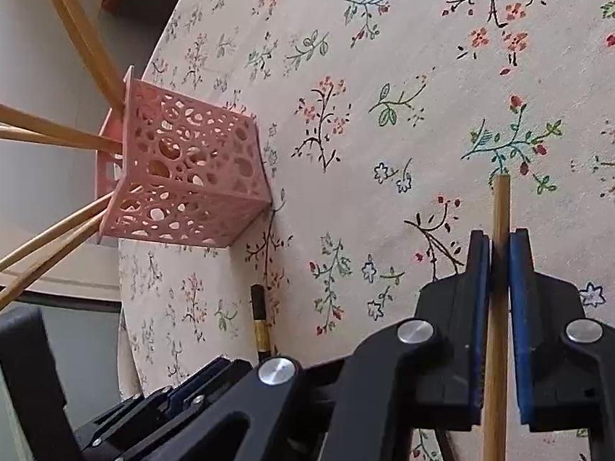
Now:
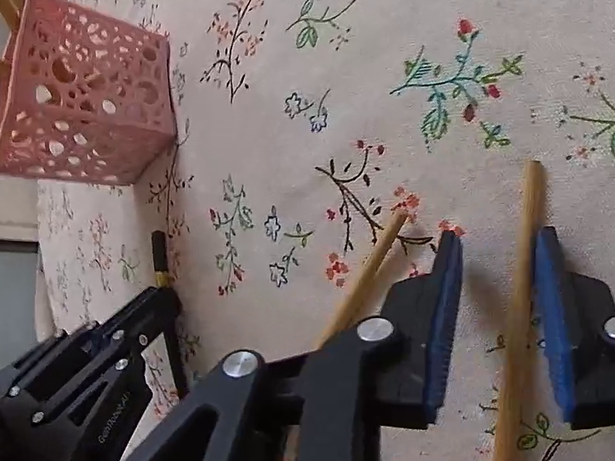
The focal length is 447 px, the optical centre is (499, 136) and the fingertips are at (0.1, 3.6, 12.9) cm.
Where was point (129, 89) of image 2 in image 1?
[227, 164]
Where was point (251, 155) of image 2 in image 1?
[346, 215]
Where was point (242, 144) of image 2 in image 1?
[336, 207]
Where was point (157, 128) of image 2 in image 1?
[255, 197]
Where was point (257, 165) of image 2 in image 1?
[352, 223]
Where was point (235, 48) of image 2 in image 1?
[323, 127]
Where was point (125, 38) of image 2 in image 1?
[217, 120]
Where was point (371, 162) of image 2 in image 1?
[450, 213]
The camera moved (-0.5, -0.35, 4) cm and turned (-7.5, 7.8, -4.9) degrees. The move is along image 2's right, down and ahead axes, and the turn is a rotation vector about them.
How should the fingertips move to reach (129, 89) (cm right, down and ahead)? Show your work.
In image 1: (227, 164)
Lens distortion: too large to triangulate
Estimated depth ≈ 16.8 cm
Right of the camera ≈ -18.8 cm
Down from the camera ≈ -2.4 cm
Offset = (right, down, depth) − fingertips = (-18.8, -2.4, 16.8) − (0.1, 3.6, 12.9) = (-18.9, -6.0, 3.9) cm
Between the fingers? no
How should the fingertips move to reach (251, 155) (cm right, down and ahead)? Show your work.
In image 1: (346, 215)
Lens distortion: too large to triangulate
Estimated depth ≈ 16.6 cm
Right of the camera ≈ -10.3 cm
Down from the camera ≈ 0.8 cm
Offset = (right, down, depth) − fingertips = (-10.3, 0.8, 16.6) − (0.1, 3.6, 12.9) = (-10.4, -2.8, 3.7) cm
Between the fingers? no
